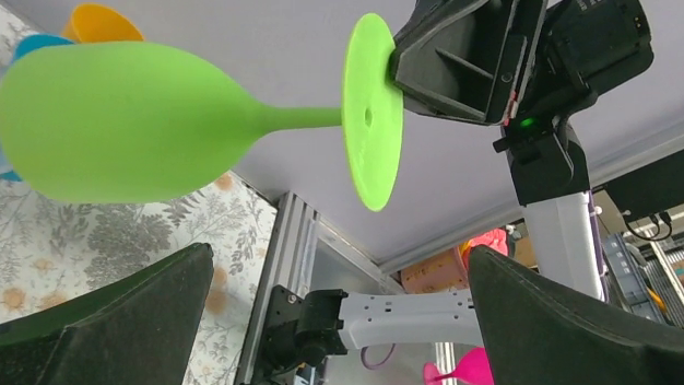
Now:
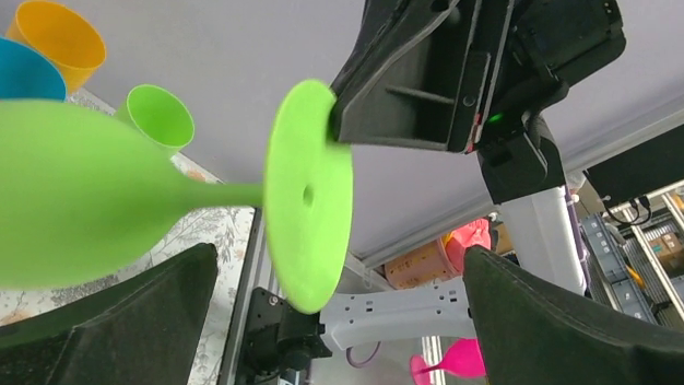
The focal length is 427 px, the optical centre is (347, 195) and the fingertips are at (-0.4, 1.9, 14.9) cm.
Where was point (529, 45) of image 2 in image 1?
[563, 53]
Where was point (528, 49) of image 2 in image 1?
[562, 57]
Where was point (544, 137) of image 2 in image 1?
[572, 141]
